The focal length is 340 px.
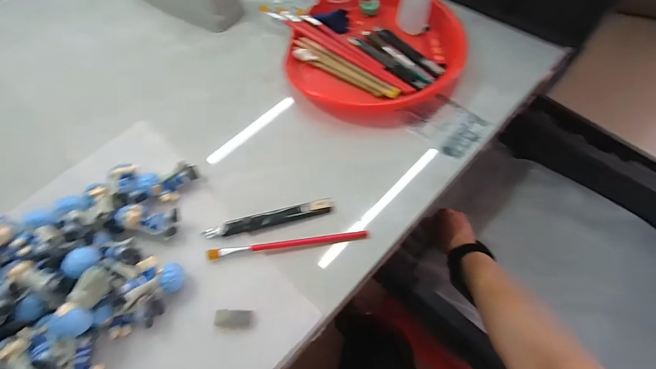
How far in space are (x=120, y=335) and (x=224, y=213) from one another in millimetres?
150

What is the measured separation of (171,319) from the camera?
330mm

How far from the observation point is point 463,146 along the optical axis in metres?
0.421

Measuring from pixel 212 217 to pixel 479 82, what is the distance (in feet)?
1.268

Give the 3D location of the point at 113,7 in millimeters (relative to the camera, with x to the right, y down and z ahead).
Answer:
(-348, -288, 561)

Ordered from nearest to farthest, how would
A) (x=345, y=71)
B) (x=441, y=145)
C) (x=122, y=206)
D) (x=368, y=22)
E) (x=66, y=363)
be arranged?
(x=66, y=363) → (x=122, y=206) → (x=441, y=145) → (x=345, y=71) → (x=368, y=22)

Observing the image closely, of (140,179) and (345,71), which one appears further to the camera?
(345,71)

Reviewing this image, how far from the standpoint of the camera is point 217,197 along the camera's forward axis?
15.62 inches

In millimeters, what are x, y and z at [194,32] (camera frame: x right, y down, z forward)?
(-212, -241, 547)

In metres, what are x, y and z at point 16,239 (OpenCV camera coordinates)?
(-0.289, 0.051, 0.320)

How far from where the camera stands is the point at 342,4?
513 millimetres

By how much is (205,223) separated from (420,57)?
1.153 ft

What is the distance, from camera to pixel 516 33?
1.650 feet

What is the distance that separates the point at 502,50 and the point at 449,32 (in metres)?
0.084

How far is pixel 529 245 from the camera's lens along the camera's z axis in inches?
23.86

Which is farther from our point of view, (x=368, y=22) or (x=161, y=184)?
(x=368, y=22)

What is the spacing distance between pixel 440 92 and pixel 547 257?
365 millimetres

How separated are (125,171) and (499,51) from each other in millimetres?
513

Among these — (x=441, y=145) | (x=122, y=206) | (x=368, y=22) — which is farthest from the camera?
(x=368, y=22)

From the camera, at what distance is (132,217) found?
1.148 ft

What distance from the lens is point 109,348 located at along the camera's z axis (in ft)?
1.044

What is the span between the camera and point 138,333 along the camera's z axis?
0.325 metres

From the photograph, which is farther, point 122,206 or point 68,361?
point 122,206
